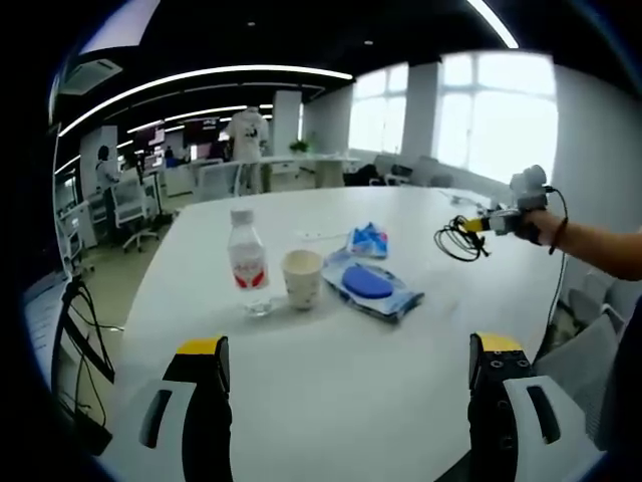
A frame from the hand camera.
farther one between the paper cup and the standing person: standing person
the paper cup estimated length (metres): 0.1
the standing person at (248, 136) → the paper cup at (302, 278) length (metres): 2.5
